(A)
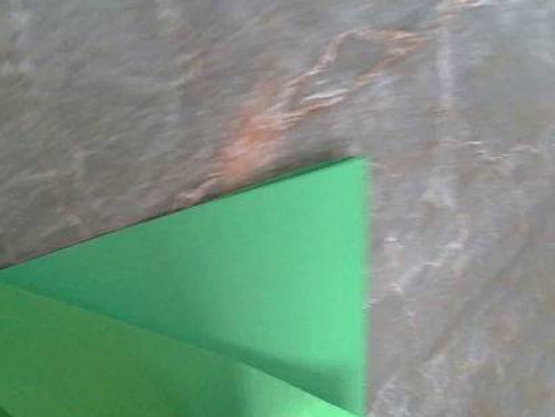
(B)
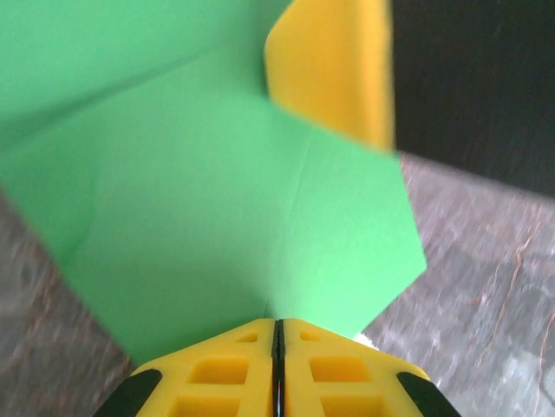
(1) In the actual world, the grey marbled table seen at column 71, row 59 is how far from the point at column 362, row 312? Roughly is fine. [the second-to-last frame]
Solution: Roughly 83 millimetres.
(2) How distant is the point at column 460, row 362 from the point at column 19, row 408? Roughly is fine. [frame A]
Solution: approx 142 millimetres
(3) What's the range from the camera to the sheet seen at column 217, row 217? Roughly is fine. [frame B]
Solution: I'd say 81 millimetres.
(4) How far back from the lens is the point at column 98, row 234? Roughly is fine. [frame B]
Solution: Its depth is about 69 millimetres.
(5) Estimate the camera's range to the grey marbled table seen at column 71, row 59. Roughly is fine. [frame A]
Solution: Depth: 68 millimetres.
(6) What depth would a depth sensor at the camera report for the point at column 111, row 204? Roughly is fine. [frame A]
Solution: 76 millimetres or so.
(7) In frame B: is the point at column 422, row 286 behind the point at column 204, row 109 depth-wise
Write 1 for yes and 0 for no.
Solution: 1
